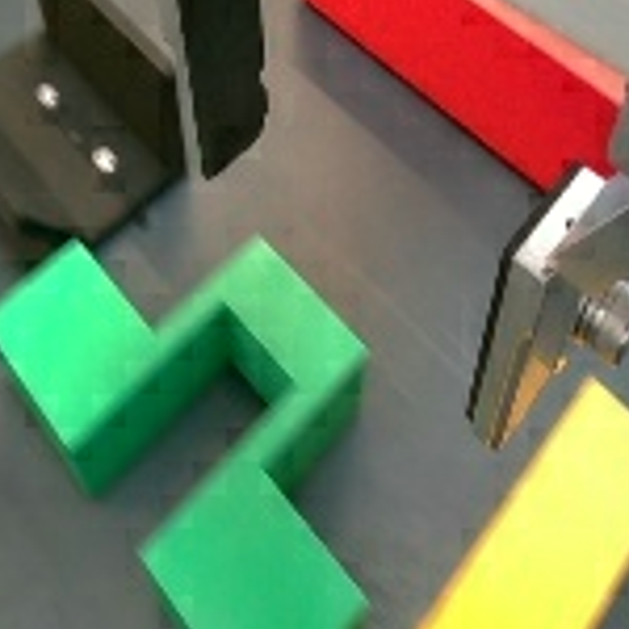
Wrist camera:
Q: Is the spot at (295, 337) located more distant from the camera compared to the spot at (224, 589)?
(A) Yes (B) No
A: A
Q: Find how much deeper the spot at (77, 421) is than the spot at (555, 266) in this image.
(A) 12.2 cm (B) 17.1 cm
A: A
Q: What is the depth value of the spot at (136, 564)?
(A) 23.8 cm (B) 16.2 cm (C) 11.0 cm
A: A
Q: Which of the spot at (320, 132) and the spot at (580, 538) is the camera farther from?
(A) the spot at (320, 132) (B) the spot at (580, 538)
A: A
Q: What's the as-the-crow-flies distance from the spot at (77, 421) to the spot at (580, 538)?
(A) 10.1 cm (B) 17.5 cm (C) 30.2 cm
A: B
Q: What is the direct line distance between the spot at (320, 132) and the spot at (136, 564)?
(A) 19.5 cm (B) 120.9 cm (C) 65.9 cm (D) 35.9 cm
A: A
